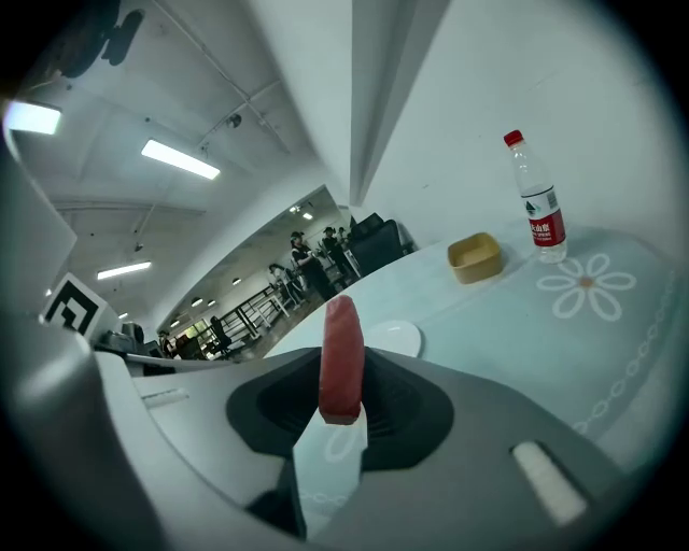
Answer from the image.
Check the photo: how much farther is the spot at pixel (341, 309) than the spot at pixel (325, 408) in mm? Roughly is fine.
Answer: about 29 millimetres
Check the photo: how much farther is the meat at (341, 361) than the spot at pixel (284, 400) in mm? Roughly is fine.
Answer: about 21 millimetres
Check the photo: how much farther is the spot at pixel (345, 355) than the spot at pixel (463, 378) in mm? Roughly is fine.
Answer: about 29 millimetres
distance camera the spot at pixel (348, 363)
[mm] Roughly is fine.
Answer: about 82 millimetres
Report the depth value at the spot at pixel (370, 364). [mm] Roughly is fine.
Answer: about 81 millimetres
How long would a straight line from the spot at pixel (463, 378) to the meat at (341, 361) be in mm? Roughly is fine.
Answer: about 61 millimetres
